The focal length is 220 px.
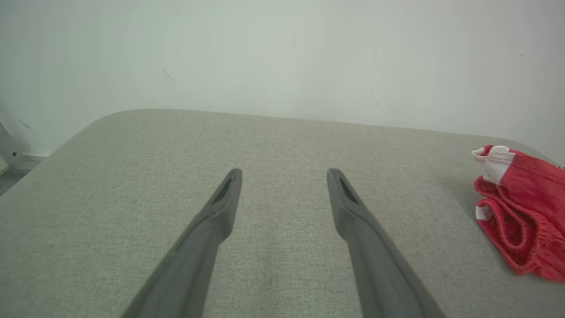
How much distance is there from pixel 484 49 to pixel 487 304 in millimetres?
642

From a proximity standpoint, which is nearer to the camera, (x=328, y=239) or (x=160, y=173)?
(x=328, y=239)

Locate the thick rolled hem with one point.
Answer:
[499, 216]

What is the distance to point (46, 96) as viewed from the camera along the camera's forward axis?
1.801ft

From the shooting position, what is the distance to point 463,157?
39.1 cm

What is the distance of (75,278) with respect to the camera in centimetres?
16.9

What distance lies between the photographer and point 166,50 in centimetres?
51.0

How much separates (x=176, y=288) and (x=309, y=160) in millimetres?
268

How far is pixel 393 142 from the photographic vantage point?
1.309 feet

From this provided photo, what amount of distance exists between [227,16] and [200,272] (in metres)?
0.54

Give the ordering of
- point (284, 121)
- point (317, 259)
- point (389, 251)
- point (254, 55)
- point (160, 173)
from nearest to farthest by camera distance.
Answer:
1. point (389, 251)
2. point (317, 259)
3. point (160, 173)
4. point (284, 121)
5. point (254, 55)

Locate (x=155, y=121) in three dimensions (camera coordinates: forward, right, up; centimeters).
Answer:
(38.2, -22.6, 5.5)

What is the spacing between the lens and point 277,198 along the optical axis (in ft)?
0.82

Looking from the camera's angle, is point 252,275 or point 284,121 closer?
point 252,275

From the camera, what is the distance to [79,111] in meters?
0.58

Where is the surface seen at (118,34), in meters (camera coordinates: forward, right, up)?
(0.484, -0.379, 0.273)

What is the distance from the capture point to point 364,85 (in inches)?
23.02

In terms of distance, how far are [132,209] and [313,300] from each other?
0.657ft
